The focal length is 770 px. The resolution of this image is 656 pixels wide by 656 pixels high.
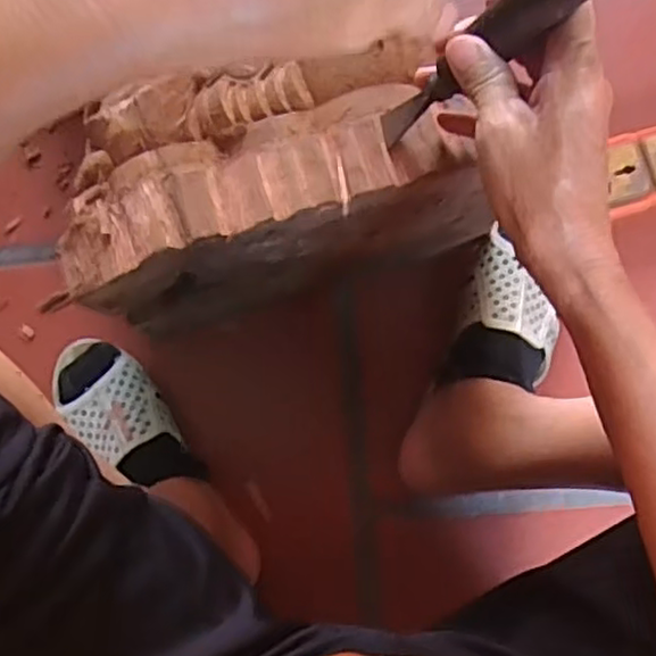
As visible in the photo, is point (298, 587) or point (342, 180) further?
point (298, 587)

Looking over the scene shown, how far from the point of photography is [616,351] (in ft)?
1.083

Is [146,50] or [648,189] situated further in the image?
[648,189]

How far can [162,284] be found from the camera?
50.1 cm

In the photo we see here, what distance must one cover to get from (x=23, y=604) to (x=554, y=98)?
0.308 meters

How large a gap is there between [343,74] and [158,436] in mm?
311

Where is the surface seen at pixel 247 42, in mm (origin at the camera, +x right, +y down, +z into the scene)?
(-21, -75, 201)

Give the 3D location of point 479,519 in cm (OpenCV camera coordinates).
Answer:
(12.5, 15.8, 63.3)

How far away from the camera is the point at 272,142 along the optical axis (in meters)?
0.449

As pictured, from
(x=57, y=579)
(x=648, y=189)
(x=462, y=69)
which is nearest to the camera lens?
(x=57, y=579)

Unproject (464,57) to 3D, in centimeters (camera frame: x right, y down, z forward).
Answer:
(6.3, -12.6, 35.7)

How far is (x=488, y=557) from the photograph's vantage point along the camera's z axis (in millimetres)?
633

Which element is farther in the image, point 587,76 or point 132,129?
point 132,129

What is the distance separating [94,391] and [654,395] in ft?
1.459

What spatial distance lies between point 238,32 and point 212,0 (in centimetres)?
1.1

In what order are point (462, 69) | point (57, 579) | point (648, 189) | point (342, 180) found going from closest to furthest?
point (57, 579), point (462, 69), point (342, 180), point (648, 189)

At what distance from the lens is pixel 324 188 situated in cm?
43.3

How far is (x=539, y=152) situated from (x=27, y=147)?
492 mm

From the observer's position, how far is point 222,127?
46.0 centimetres

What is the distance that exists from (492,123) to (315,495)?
0.395 meters

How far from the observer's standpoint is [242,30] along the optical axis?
0.651 ft

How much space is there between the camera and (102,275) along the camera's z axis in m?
0.473

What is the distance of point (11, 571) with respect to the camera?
0.308 metres
